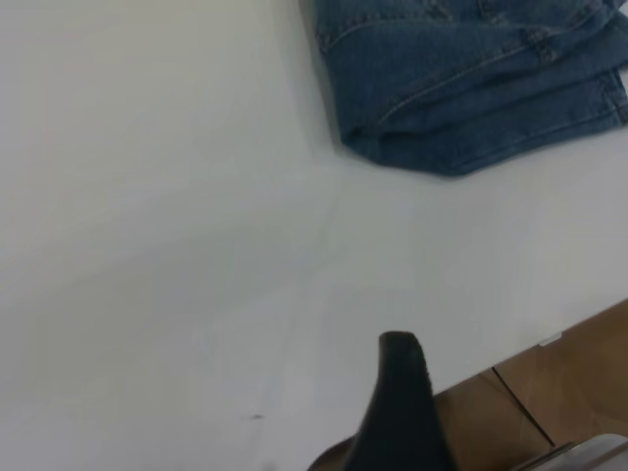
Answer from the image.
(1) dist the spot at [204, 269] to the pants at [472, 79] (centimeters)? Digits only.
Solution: 24.2
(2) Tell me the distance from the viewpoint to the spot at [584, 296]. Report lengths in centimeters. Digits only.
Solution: 44.8
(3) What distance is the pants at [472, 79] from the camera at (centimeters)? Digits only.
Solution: 45.3
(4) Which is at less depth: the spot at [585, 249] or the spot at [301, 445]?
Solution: spot at [301, 445]
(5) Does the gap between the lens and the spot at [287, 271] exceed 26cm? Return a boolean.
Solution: true
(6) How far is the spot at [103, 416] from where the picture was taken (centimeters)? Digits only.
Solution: 37.7
